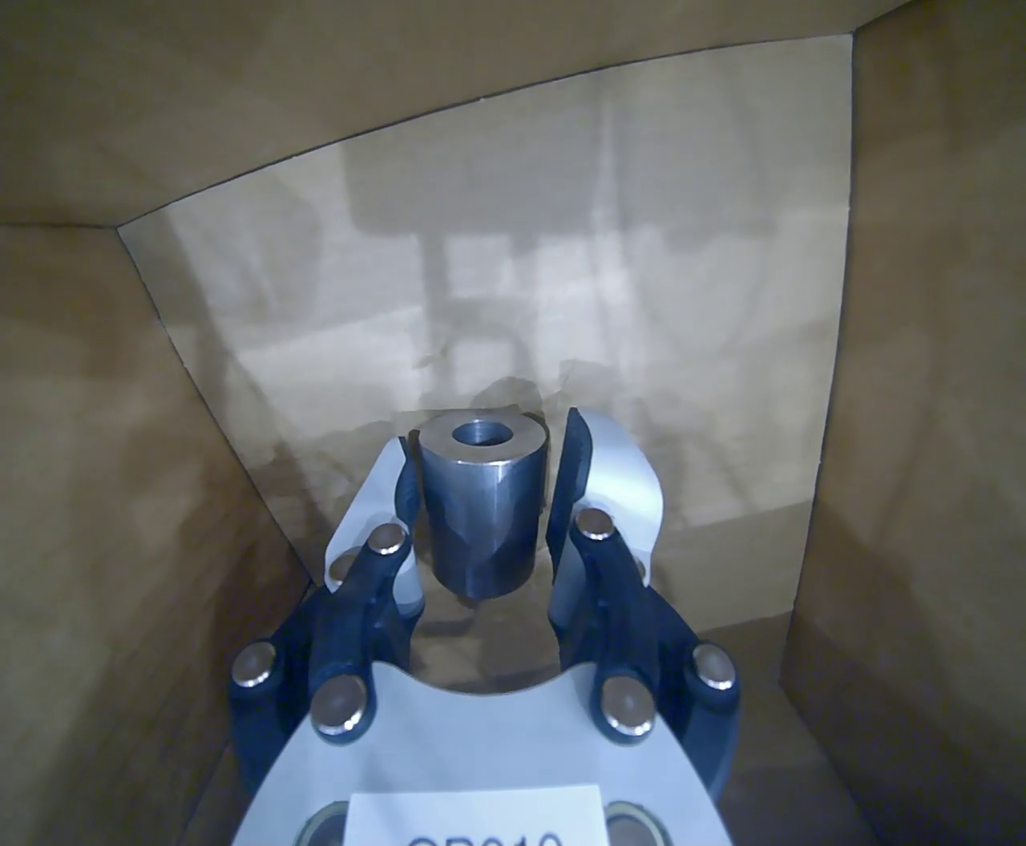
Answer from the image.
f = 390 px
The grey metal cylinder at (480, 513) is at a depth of 10.7 centimeters.
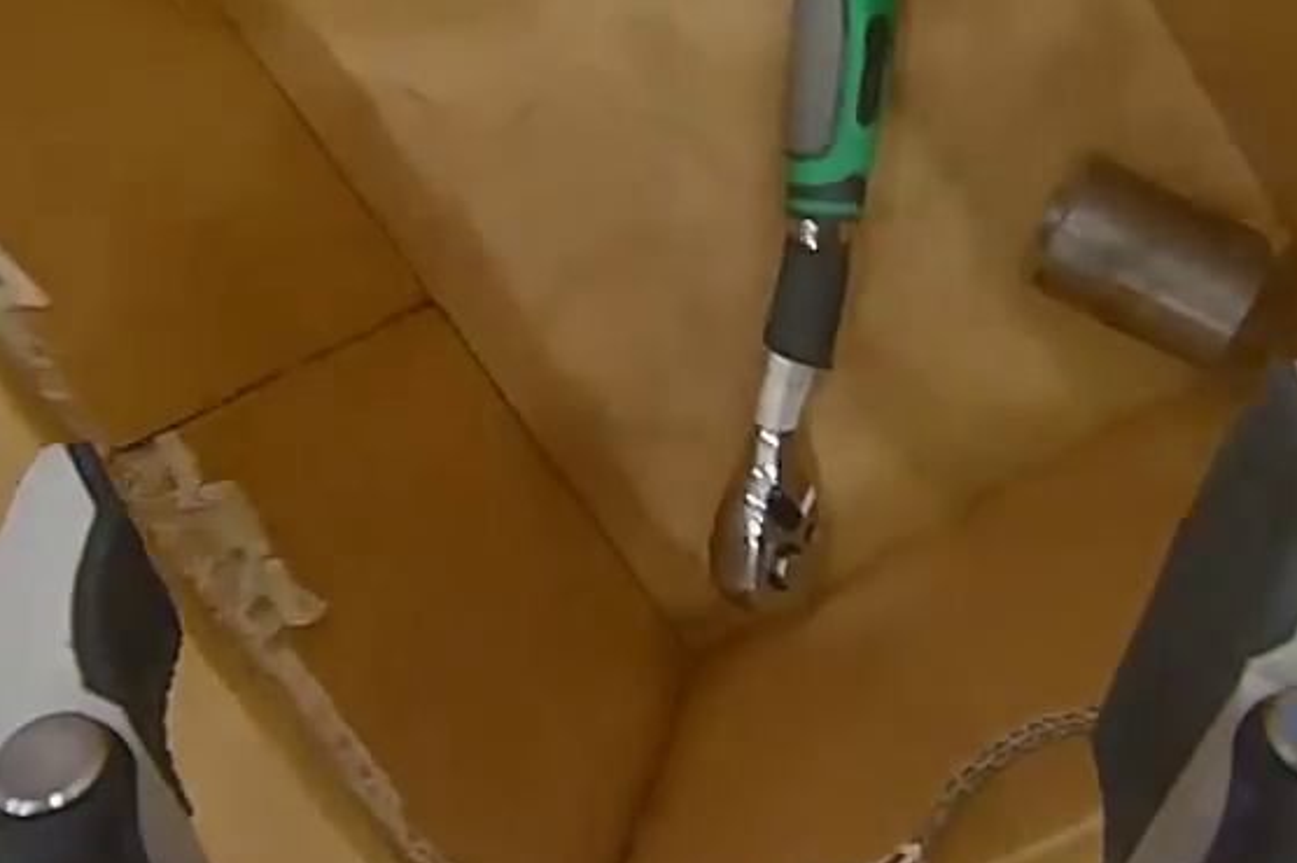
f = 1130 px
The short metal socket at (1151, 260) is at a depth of 28.1 centimeters.
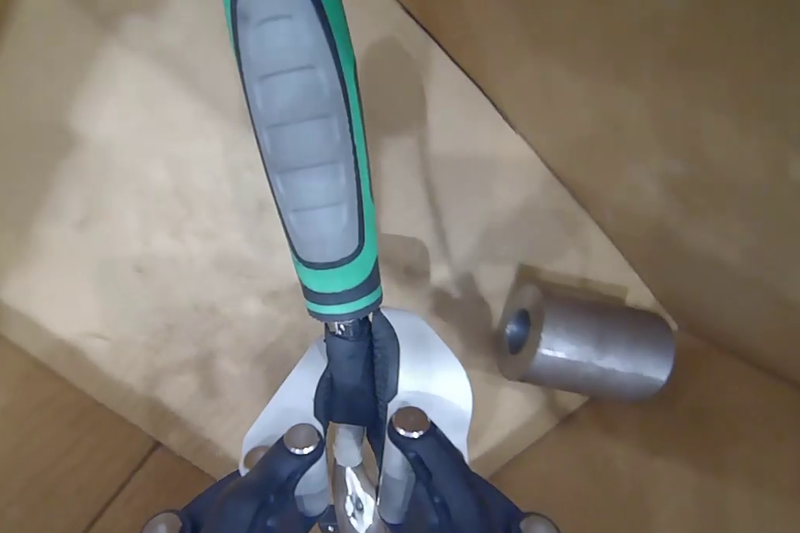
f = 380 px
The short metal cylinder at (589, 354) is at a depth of 13.3 centimeters.
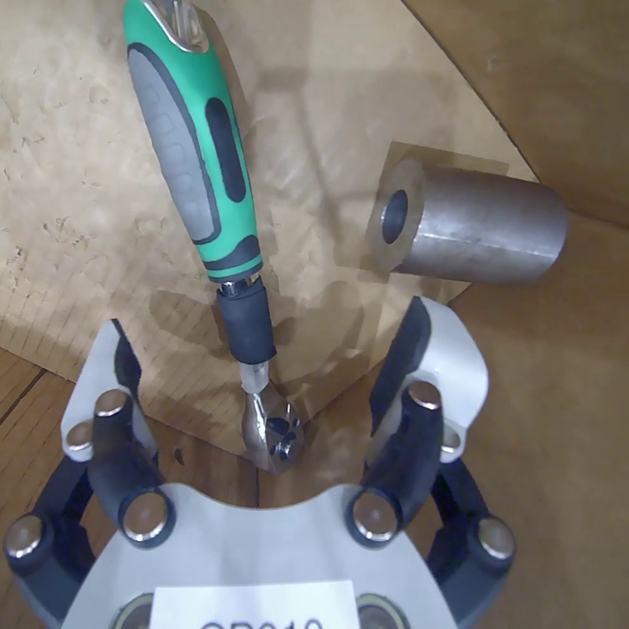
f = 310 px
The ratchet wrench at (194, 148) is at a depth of 8.9 centimeters.
